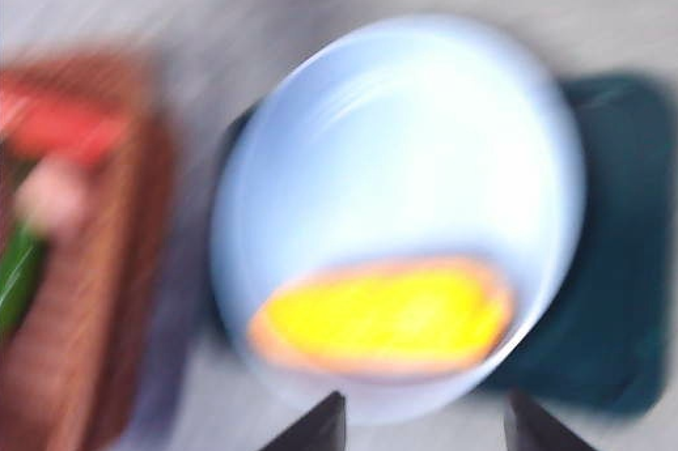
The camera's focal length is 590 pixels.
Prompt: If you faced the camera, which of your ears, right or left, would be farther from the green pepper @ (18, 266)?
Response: left

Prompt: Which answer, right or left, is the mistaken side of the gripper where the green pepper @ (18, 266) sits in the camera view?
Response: right

